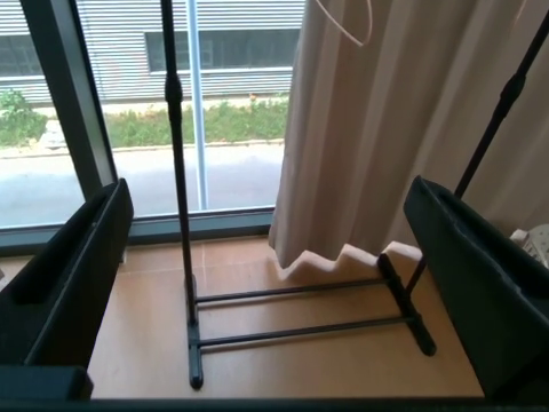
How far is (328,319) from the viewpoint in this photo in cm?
134.6

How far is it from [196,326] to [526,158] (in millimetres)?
1230

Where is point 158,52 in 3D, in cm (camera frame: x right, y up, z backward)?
(-35.4, 46.9, -110.6)

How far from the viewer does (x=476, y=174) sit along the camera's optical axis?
4.495 ft

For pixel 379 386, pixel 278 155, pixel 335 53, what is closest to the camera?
pixel 335 53

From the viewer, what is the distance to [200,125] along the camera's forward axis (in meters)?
1.28

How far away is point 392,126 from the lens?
1165 mm

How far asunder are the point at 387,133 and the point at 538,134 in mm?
486

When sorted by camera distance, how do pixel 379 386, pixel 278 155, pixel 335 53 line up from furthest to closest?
pixel 278 155
pixel 379 386
pixel 335 53

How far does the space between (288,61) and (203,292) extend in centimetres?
86.9

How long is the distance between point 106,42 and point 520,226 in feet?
5.31

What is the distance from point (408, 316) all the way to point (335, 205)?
0.48 m

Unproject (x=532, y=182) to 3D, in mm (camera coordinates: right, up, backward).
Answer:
(903, 83, -1382)

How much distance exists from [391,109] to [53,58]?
0.94 m

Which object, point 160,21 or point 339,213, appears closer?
point 160,21

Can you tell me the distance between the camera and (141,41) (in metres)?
1.08

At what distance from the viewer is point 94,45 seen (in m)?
1.06

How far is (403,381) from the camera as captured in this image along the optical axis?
3.927ft

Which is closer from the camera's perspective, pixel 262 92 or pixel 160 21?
pixel 160 21

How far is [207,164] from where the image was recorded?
4.544ft

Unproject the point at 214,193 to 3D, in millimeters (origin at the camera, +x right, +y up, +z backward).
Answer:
(-243, 48, -1474)

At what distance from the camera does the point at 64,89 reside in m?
0.94

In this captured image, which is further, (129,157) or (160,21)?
(129,157)
